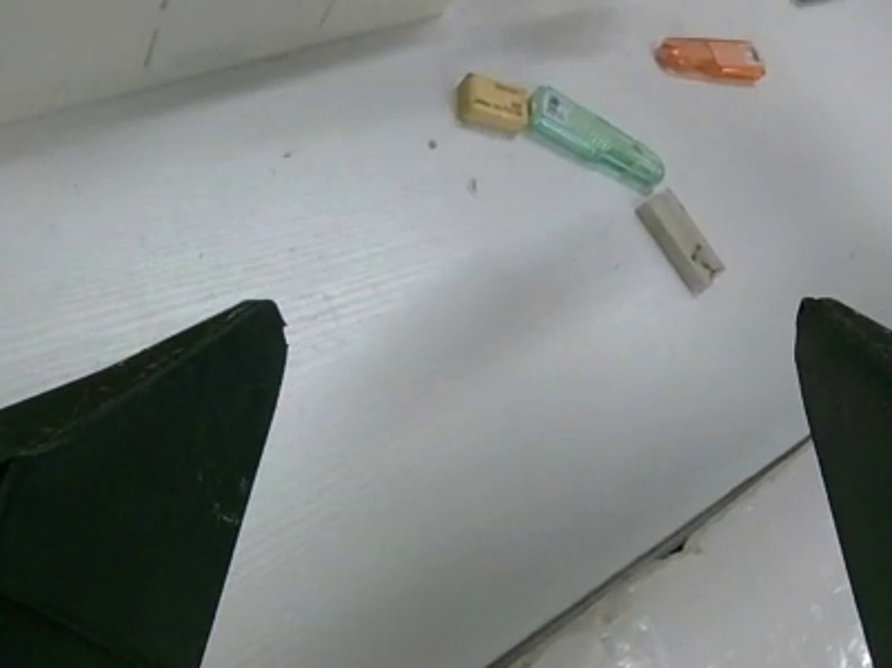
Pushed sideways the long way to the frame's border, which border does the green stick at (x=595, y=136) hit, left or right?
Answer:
Left
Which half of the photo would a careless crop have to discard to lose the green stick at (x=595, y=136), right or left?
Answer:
Right
